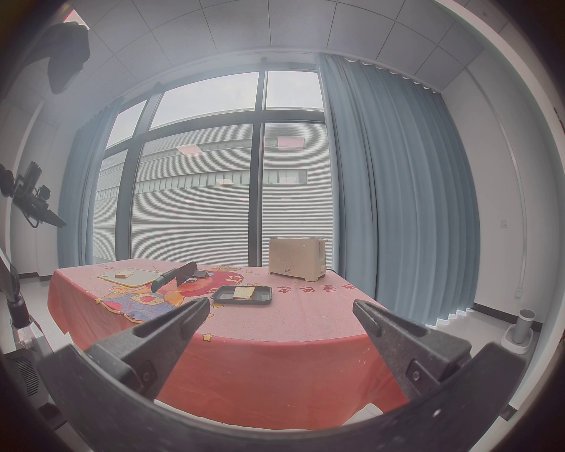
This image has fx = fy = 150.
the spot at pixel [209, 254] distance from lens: 120.5cm.
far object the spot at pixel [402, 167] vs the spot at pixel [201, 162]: The spot at pixel [201, 162].
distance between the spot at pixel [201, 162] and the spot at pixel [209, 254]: 79.9cm.
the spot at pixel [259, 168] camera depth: 112.3cm.
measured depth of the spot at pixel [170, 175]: 120.7cm.
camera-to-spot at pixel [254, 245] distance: 109.7cm.
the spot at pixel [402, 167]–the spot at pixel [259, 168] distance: 112.7cm.
